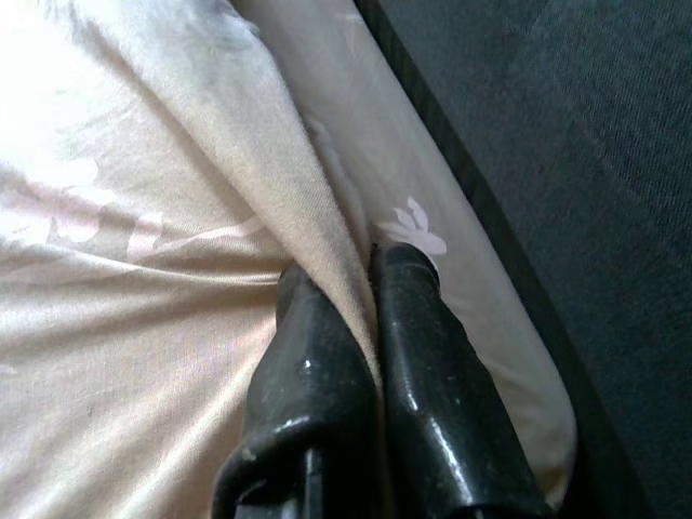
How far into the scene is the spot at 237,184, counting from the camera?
about 0.089 m
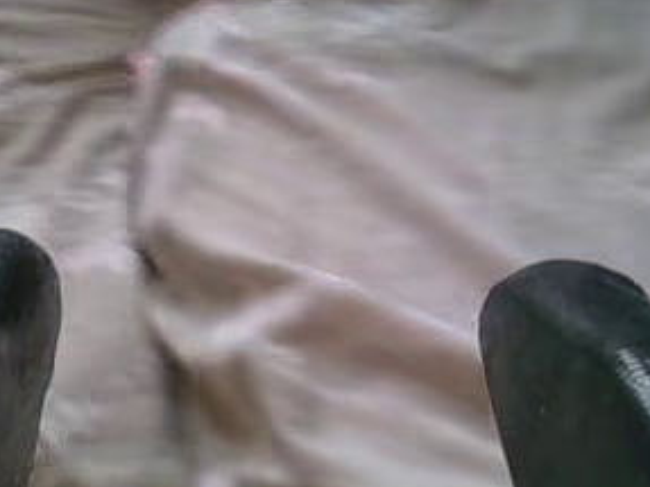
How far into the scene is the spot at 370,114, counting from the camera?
about 0.501 m
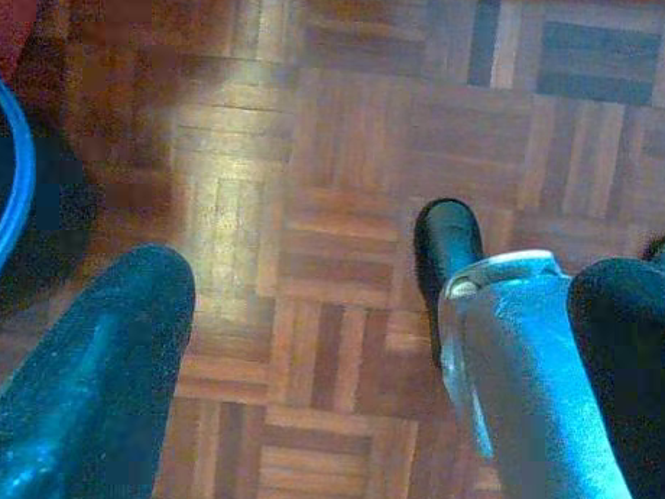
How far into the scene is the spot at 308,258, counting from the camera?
about 0.645 m
